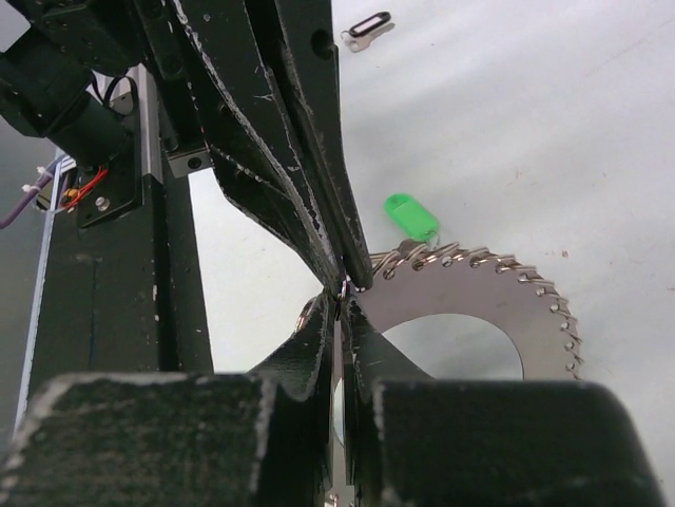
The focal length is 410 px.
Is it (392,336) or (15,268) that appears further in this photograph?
(15,268)

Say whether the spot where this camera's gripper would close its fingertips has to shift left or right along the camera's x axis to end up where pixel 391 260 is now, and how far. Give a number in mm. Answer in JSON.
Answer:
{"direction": "right", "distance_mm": 20}

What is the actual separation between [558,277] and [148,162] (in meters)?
0.40

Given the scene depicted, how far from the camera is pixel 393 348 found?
0.313 ft

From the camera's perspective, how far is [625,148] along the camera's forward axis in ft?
0.91

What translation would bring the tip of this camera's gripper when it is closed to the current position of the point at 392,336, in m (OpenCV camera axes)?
(0.033, 0.034, 0.112)

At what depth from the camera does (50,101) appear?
0.36 m

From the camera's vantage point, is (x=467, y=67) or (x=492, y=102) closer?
(x=492, y=102)

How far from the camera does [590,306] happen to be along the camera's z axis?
234 mm

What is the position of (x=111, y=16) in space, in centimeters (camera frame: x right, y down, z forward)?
(-11.7, -12.1, 20.7)

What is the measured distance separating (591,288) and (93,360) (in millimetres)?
359

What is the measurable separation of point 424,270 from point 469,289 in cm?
2.2

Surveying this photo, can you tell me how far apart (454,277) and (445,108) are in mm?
232

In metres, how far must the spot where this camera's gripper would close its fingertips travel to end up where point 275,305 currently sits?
0.16

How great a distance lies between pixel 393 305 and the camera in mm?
162

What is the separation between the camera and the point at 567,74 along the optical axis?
0.33 meters

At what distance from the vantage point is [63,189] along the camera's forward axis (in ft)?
1.53

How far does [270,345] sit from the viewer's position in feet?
0.94

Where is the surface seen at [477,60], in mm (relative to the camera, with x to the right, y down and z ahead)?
(120, -173, 363)

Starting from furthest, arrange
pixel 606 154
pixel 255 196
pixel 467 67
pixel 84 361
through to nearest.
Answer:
pixel 467 67
pixel 84 361
pixel 606 154
pixel 255 196

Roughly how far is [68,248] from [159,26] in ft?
1.14

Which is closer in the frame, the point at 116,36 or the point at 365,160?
the point at 116,36

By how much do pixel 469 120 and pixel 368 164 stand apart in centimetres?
8.8

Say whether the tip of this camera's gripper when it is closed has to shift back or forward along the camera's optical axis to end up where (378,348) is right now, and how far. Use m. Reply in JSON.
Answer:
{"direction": "back", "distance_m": 0.055}

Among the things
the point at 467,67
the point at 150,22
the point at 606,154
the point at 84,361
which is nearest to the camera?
the point at 150,22

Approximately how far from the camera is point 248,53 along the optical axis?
0.12 meters

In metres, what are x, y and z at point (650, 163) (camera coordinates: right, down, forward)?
(0.201, -0.060, 0.266)
